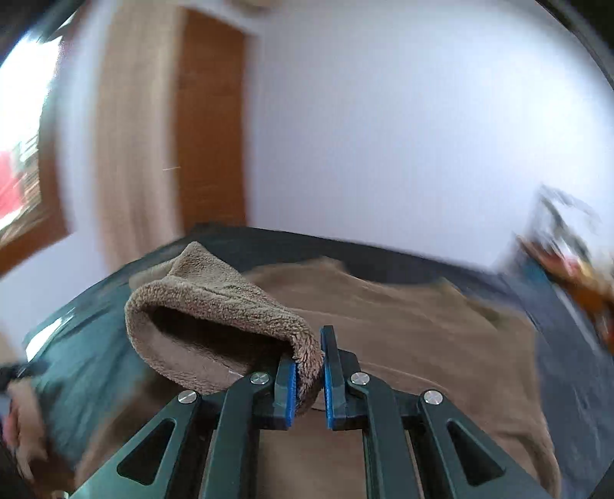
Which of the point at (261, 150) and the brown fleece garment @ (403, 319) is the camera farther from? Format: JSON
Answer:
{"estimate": "point at (261, 150)"}
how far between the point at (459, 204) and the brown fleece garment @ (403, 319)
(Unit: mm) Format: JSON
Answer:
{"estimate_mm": 1420}
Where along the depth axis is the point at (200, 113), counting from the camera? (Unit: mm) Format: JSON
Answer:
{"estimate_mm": 994}
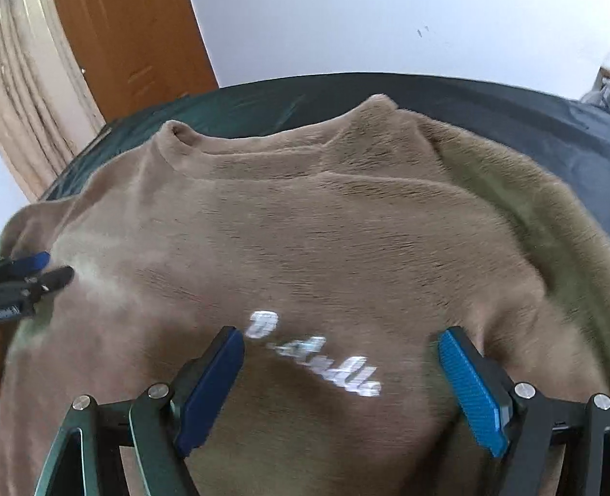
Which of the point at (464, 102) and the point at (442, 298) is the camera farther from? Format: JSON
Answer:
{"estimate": "point at (464, 102)"}
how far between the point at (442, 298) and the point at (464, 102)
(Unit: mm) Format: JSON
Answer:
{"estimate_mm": 247}
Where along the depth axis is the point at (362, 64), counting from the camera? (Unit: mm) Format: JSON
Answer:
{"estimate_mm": 1212}
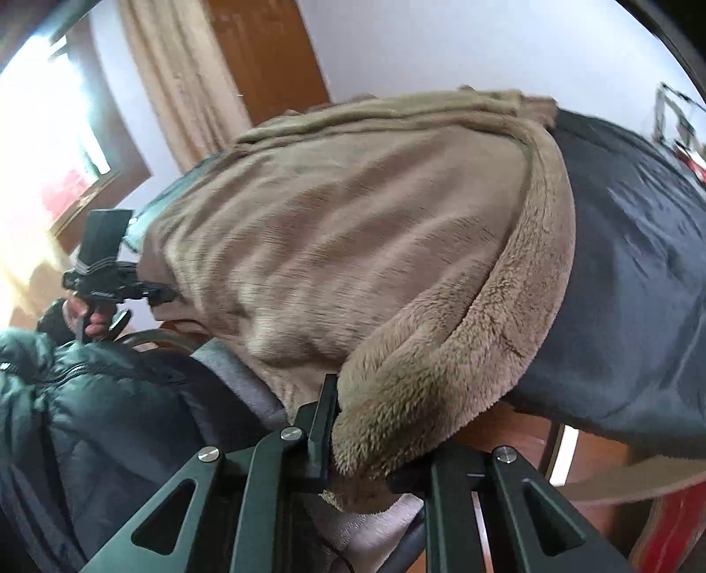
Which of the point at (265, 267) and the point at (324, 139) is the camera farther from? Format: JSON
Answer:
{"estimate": "point at (324, 139)"}
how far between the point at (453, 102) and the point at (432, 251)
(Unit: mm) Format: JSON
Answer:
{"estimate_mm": 228}
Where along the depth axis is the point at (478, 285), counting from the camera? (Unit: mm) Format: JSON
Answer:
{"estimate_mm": 93}
